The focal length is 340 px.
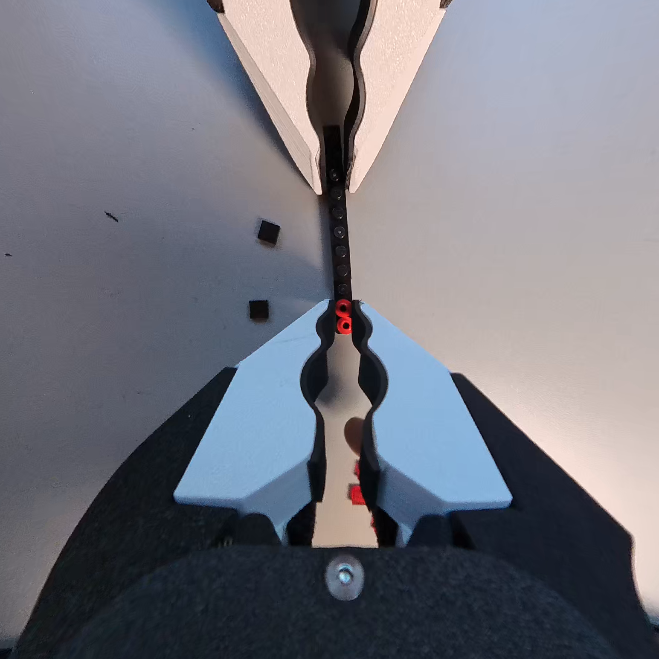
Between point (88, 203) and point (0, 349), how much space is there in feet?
0.25

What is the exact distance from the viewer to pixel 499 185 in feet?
0.50

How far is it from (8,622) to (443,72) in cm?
32.6

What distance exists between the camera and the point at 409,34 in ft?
0.33

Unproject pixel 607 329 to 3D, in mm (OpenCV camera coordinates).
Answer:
(137, 0, 161)

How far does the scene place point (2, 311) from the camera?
156 mm

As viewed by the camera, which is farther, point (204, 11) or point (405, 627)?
point (204, 11)

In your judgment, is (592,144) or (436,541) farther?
(592,144)

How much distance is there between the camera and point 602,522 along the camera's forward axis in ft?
0.54

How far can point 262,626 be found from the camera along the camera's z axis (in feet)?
0.15

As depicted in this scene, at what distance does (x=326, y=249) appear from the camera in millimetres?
156

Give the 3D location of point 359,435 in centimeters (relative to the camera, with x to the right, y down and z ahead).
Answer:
(1.6, 5.2, 16.6)

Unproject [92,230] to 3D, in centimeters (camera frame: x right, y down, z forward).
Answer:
(-10.0, -4.2, 15.3)

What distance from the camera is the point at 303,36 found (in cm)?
10.6

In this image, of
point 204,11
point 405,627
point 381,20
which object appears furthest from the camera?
point 204,11

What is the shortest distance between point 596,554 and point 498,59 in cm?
18.3

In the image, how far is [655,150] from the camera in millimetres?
152

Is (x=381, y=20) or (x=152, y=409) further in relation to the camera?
(x=152, y=409)

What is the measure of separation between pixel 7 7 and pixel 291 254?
0.465 feet

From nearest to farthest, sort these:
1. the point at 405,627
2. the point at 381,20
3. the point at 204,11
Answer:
the point at 405,627
the point at 381,20
the point at 204,11

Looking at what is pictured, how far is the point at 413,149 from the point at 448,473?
0.453 feet

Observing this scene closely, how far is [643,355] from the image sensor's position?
163mm

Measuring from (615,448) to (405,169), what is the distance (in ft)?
0.58
